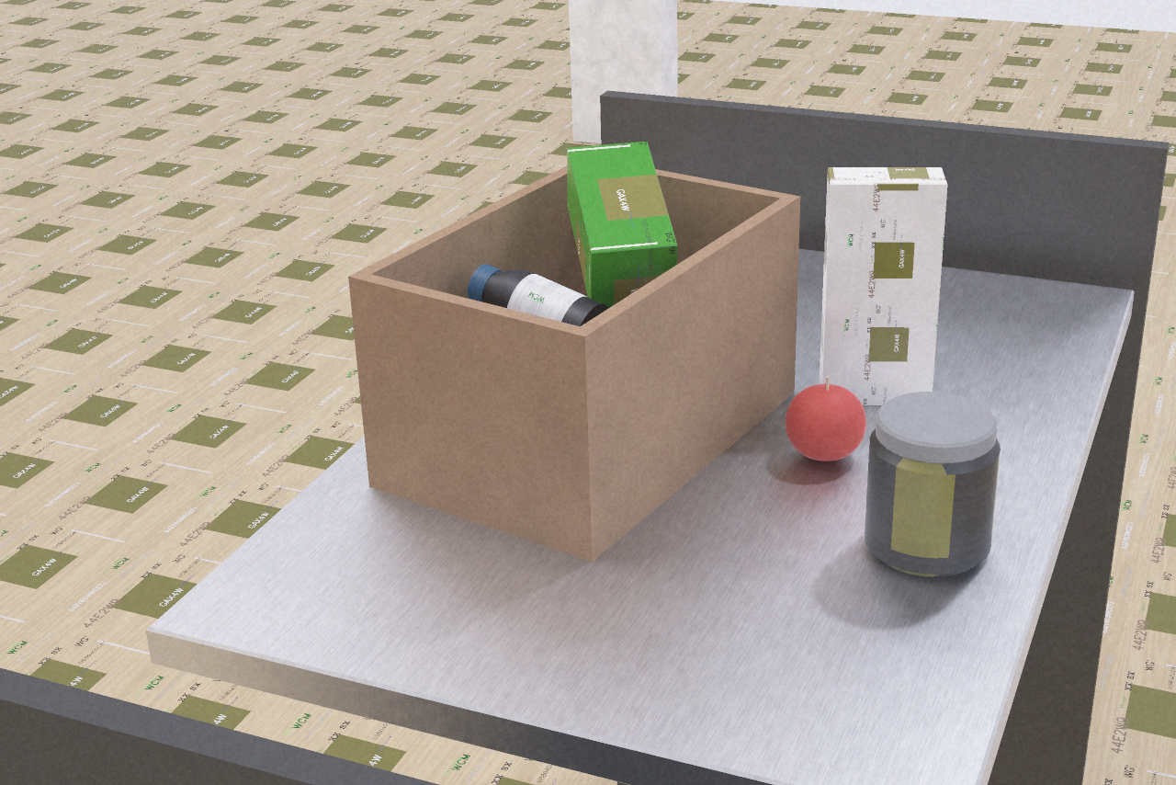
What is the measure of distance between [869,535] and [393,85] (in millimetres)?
4036

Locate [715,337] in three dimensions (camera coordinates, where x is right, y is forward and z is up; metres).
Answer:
(0.093, 1.210, 0.040)

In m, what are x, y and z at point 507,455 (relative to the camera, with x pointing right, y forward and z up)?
(-0.055, 1.137, -0.043)

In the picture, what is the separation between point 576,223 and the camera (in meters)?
1.264

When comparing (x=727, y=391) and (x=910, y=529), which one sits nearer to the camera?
(x=910, y=529)

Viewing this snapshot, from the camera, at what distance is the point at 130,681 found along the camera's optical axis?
231.1 centimetres

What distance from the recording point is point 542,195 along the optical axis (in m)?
1.317

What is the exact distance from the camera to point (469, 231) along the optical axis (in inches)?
49.02

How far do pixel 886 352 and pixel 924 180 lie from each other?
0.142m

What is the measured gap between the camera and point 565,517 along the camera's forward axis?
1130 mm

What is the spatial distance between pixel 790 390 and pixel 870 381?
6.7 centimetres

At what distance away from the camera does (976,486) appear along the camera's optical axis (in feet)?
3.515

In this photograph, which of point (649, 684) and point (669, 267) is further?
point (669, 267)

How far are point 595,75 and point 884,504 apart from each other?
334.3cm

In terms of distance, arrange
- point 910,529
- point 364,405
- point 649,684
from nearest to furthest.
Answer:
point 649,684
point 910,529
point 364,405

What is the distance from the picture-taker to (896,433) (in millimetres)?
1071

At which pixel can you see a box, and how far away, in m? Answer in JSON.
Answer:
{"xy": [618, 219], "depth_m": 1.214}

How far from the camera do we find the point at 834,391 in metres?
1.230
